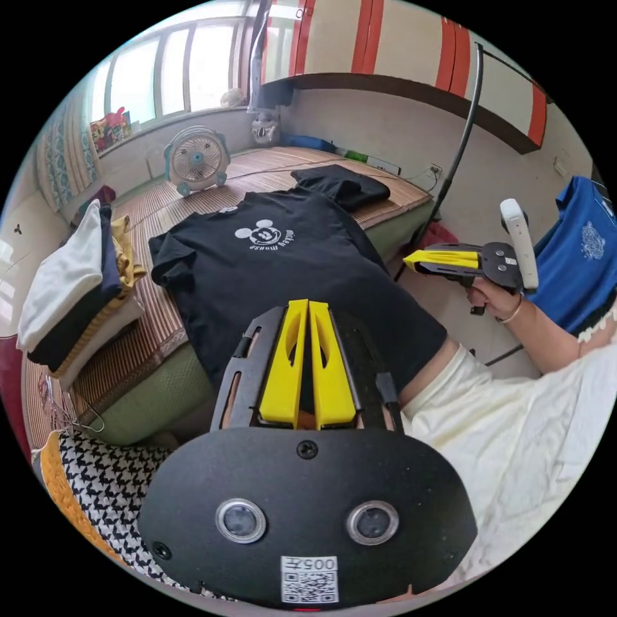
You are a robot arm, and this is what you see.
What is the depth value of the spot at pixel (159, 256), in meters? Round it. About 0.35 m from the camera.
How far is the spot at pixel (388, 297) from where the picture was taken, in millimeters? Around 313 mm.
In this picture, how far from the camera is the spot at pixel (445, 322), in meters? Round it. 1.09 m from the camera.
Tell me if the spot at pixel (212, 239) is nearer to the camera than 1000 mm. Yes.
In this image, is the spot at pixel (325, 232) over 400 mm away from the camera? Yes.
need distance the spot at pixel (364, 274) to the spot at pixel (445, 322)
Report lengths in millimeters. My estimate is 1150 mm.
